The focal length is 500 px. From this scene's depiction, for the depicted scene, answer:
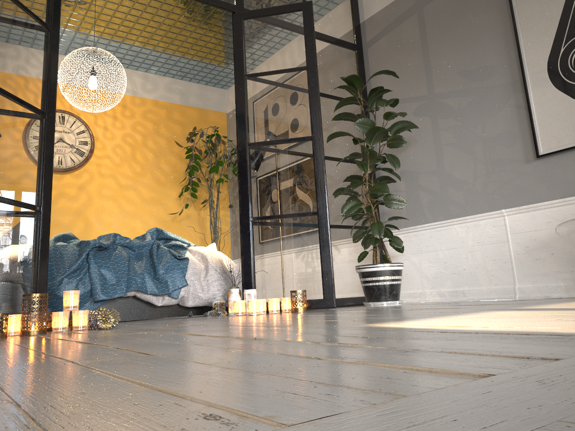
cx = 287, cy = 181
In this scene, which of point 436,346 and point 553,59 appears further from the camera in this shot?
point 553,59

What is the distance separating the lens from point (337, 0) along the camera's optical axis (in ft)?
15.4

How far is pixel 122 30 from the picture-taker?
5.31 metres

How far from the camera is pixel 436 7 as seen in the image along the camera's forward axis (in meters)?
4.04

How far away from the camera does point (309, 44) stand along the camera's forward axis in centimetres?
376

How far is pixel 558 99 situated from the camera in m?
3.15

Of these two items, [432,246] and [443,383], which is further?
[432,246]

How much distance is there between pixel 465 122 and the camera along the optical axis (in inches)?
147

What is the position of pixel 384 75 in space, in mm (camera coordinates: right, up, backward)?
(875, 953, -4461)

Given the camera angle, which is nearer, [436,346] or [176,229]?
[436,346]

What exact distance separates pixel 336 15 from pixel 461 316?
11.5 feet

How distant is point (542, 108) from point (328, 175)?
165cm

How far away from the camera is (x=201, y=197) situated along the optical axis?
6.38 m

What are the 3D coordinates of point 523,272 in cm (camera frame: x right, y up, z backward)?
(155, -60, -326)

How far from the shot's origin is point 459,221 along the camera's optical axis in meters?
3.68

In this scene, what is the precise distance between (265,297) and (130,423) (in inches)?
118

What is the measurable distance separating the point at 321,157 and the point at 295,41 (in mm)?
949

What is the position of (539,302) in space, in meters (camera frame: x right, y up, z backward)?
(1.28, -0.62, -2.52)

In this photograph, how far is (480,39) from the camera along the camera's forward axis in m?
3.68

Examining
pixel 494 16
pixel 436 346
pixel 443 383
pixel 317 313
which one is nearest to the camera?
pixel 443 383

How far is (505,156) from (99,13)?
13.2 ft

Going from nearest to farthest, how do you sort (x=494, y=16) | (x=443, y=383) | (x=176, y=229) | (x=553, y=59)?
(x=443, y=383)
(x=553, y=59)
(x=494, y=16)
(x=176, y=229)

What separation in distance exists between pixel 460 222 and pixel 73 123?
4.28 metres
